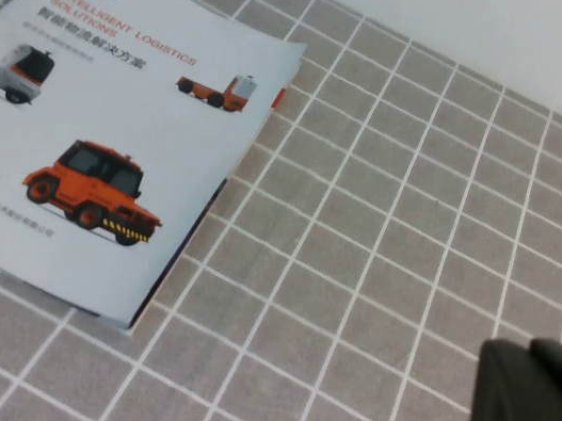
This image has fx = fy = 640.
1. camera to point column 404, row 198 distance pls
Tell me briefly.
500mm.
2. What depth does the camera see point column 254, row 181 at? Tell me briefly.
Approximately 460mm.
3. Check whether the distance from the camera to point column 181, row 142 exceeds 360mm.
Yes.
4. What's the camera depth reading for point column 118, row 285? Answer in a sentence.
It's 379mm away.
